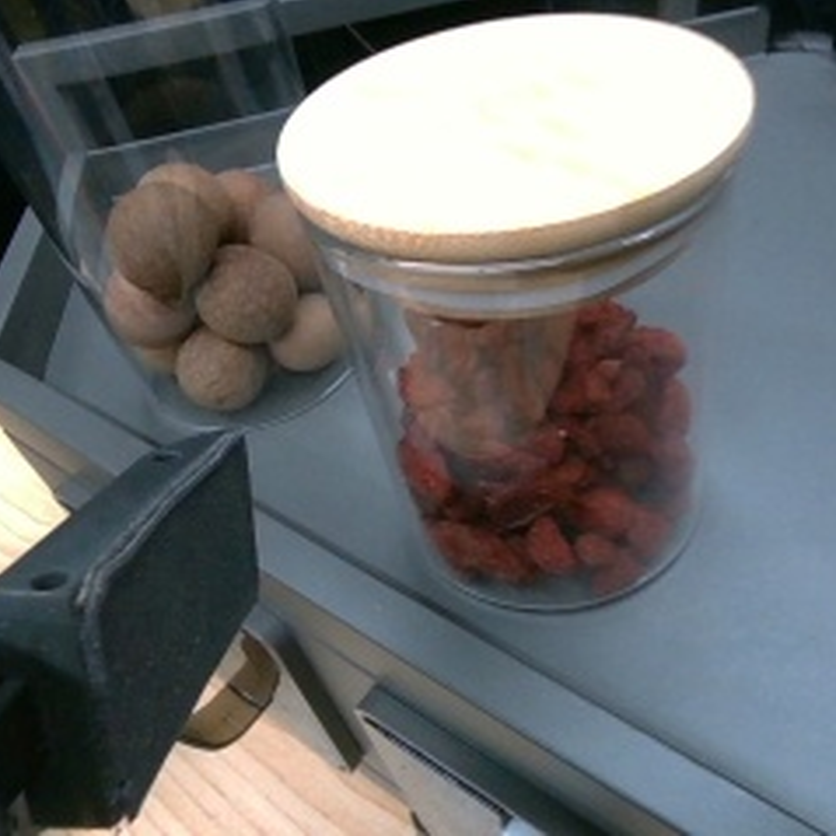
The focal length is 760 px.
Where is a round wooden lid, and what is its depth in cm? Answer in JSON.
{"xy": [522, 134], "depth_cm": 10.0}
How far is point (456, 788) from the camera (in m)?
0.138
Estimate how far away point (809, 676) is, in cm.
13.2
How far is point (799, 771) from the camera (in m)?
0.122
